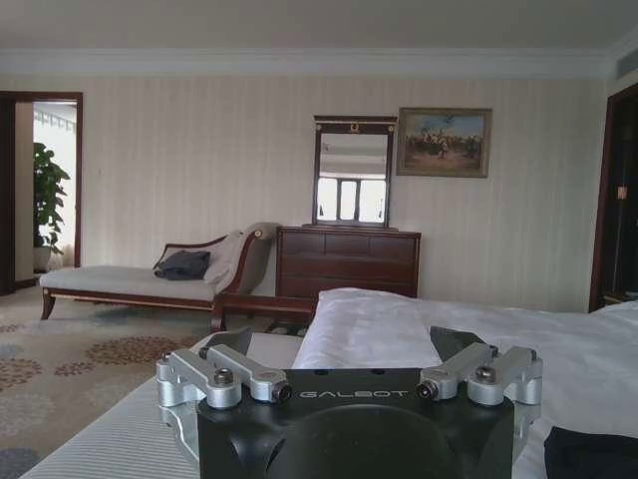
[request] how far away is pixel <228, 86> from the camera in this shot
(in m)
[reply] 3.73
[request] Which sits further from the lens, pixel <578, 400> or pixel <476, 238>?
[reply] pixel <476, 238>
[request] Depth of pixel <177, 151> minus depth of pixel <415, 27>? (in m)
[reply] 0.70
